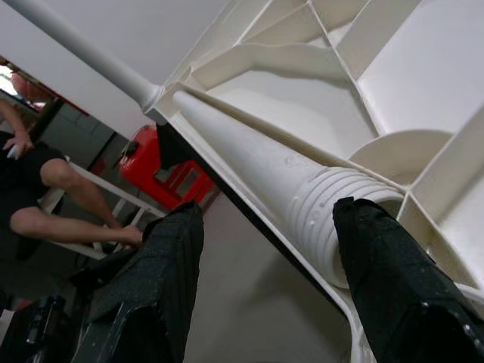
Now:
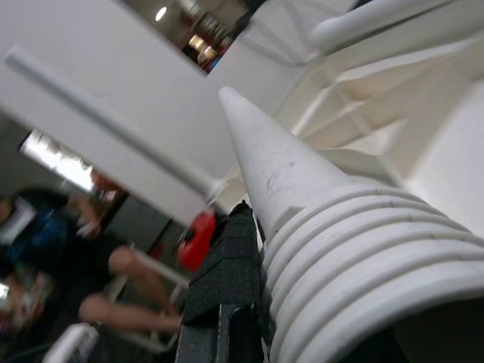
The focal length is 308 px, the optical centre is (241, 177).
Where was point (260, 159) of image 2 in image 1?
moved
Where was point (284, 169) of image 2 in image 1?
moved
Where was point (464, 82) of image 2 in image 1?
out of view
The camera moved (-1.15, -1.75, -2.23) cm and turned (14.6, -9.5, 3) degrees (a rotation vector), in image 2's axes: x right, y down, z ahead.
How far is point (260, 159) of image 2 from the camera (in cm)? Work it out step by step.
Same point in image 1: it moved, so can't triangulate
Depth by eye ≈ 10.3 cm
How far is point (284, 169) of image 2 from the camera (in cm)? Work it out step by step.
Same point in image 1: it moved, so can't triangulate
Depth by eye ≈ 8.9 cm
